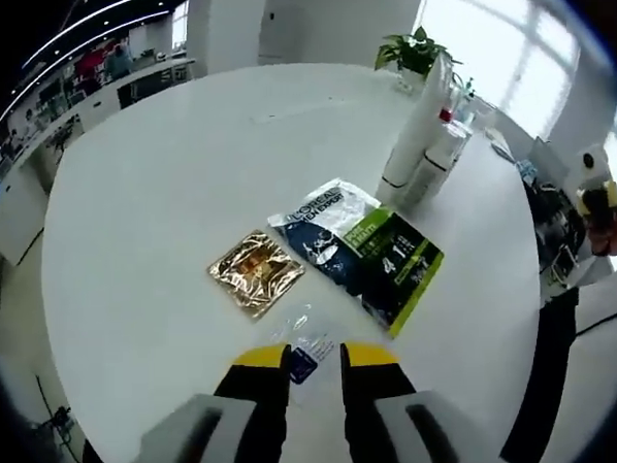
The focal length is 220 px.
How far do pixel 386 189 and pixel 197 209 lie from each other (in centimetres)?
20.8

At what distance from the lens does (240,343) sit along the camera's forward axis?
14.1 centimetres

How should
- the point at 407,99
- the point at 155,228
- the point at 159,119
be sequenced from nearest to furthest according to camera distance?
the point at 155,228, the point at 159,119, the point at 407,99

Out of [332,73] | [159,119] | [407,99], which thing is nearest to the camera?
[159,119]

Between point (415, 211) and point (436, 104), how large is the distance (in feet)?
0.42

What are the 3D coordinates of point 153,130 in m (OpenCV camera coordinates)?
(-0.319, -0.214, 0.329)

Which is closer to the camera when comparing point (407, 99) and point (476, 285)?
point (476, 285)

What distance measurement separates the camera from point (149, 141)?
0.984 ft

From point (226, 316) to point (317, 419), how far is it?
0.344 ft

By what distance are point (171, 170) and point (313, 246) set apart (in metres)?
0.23

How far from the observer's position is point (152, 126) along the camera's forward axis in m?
0.34

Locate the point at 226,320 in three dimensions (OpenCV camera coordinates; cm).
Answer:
(-6.4, 6.8, 15.0)

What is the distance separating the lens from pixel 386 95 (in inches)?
25.98

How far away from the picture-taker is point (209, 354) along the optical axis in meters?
0.13

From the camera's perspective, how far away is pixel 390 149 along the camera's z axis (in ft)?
1.16

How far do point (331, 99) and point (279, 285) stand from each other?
1.678ft

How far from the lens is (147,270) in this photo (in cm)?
16.3

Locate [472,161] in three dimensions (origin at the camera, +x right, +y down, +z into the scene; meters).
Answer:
(0.423, -0.191, 0.429)

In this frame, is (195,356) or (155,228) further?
(155,228)

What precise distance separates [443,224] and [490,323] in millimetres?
144

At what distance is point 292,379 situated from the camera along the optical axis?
0.423 feet

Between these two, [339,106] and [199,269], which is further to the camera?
[339,106]

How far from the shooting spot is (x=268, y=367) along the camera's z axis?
78 millimetres
